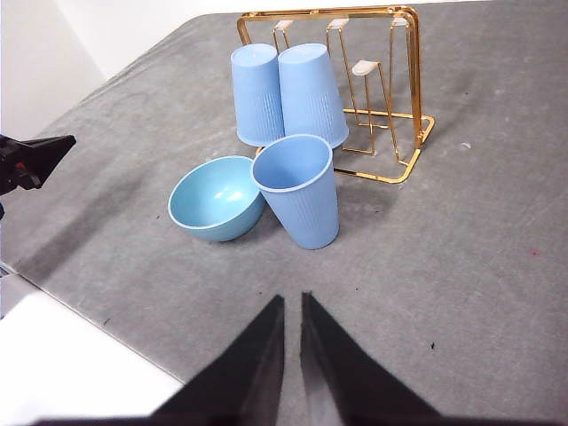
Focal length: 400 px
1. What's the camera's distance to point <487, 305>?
about 352 mm
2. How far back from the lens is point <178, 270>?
about 481 mm
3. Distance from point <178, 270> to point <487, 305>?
about 333 mm
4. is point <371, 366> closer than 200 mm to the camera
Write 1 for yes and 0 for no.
1
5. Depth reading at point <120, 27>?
about 1334 mm
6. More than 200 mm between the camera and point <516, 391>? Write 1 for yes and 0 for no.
1
